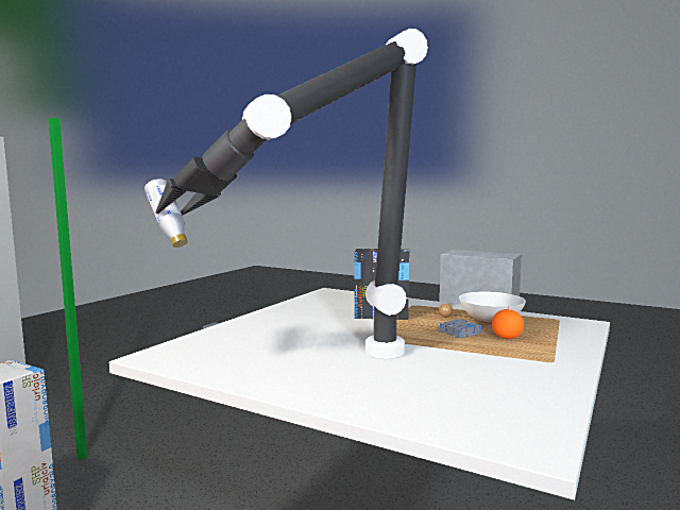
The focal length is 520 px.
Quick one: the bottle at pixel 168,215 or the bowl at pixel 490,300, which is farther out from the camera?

bowl

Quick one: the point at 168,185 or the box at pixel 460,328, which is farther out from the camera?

box at pixel 460,328

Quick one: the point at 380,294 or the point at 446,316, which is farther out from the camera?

point at 446,316

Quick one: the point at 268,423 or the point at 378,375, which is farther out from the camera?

point at 268,423

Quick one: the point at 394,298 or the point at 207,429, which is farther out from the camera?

point at 207,429

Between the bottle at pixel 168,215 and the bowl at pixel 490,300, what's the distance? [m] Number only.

1.03

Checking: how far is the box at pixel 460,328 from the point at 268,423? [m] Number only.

1.72

